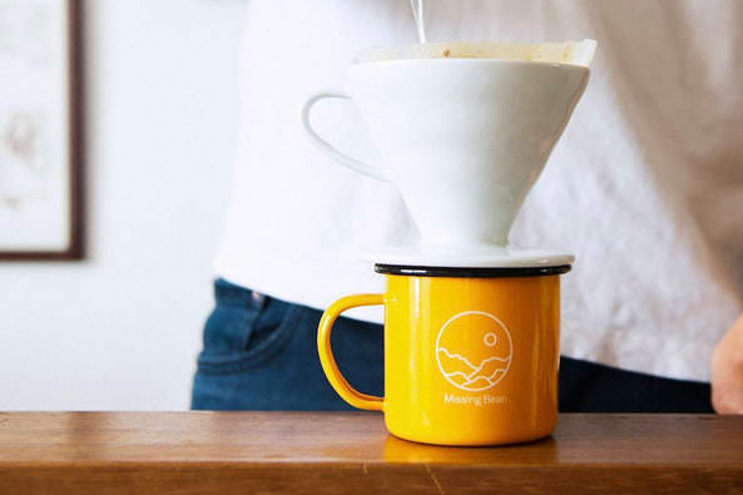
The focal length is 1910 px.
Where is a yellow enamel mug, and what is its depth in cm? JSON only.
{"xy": [461, 352], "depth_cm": 85.7}
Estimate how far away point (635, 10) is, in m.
1.209
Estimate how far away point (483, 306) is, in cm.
85.7
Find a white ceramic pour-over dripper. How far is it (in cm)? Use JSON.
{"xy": [461, 133], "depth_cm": 85.5}
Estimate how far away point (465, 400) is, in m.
0.860
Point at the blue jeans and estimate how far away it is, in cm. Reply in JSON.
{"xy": [297, 381], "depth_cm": 115.4}
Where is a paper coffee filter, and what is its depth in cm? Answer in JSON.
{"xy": [490, 50], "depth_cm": 87.4}
